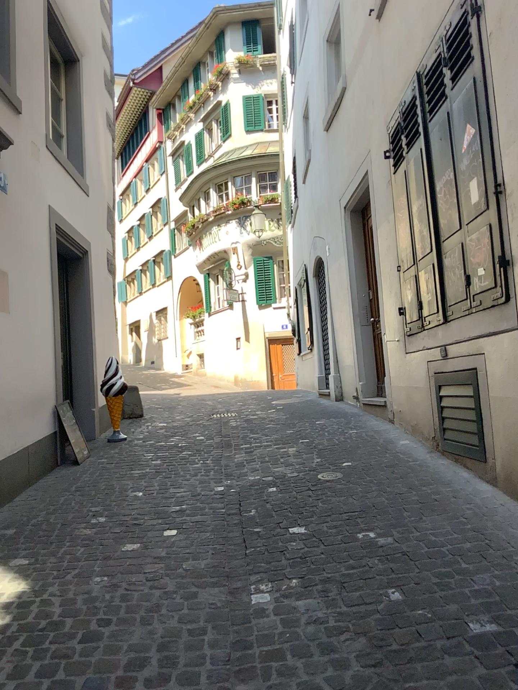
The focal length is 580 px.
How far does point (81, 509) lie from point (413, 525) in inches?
86.6

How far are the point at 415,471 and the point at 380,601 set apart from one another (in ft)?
6.20

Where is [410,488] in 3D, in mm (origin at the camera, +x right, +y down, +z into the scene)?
(1014, 980, 3885)

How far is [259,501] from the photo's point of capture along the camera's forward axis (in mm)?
3930

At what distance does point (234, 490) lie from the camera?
4207 mm

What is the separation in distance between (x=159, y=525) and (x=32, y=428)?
71.9 inches

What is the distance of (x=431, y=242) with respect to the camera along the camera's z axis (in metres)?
4.54

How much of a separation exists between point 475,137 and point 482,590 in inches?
103

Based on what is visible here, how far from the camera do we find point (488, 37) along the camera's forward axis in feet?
10.7

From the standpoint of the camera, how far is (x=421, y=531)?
315 centimetres

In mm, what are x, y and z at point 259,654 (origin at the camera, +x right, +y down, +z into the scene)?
(-4, 1169, 2152)

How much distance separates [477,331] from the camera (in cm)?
376

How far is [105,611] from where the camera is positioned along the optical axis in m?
2.52

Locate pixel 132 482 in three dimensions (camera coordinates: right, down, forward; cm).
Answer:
(-101, 110, 453)

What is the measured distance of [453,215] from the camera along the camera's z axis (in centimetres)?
406

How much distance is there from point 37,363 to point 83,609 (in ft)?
9.32

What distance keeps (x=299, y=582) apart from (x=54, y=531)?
66.5 inches

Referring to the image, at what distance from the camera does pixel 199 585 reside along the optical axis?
2.74 m
